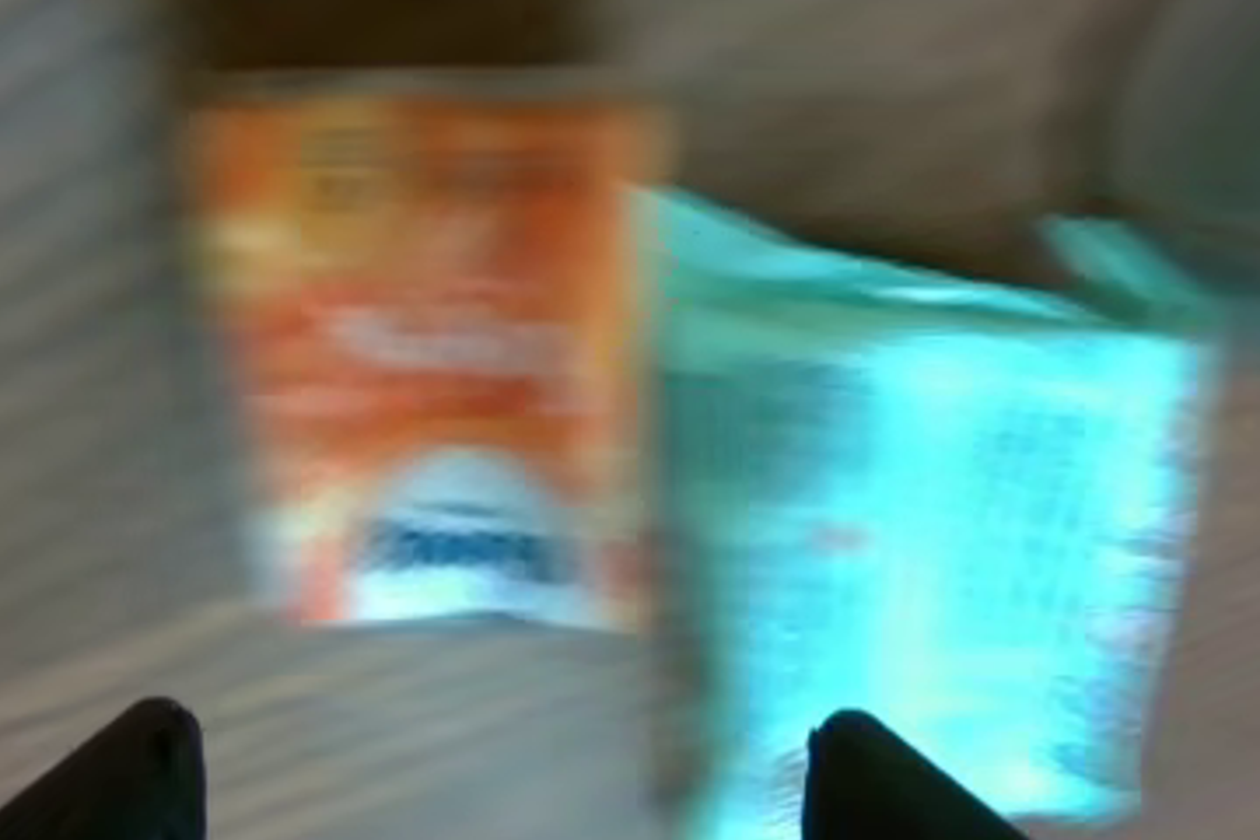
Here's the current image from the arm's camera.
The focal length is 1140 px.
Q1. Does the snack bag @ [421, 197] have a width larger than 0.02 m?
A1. yes

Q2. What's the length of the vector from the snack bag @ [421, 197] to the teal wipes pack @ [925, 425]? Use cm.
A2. Just about 7.5 cm.

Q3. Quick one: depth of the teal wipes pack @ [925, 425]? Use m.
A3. 0.152 m from the camera.

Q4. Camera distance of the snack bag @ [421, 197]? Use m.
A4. Maybe 0.128 m.

